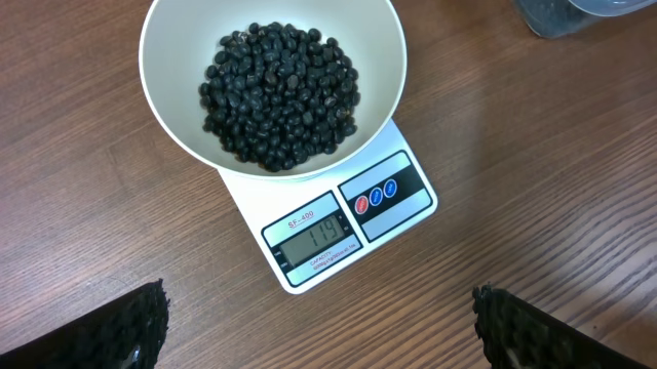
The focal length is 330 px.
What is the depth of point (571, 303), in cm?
30.3
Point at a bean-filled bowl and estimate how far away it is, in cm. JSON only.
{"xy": [272, 103], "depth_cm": 25.4}
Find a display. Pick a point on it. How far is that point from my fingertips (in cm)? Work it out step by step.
Where the fingertips would meet: pixel (326, 302), depth: about 9.5 cm
Display: pixel (324, 232), depth: about 27.8 cm
Forward = object depth - fingertip depth = 27.8 - 9.5 = 18.3 cm
Right of the fingertips: about -0.3 cm
Down from the fingertips: about 0.5 cm
Distance = sqrt(forward^2 + right^2 + down^2) = sqrt(18.3^2 + (-0.3)^2 + 0.5^2) = 18.3 cm
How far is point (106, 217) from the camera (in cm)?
28.4
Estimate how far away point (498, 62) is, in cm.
33.8
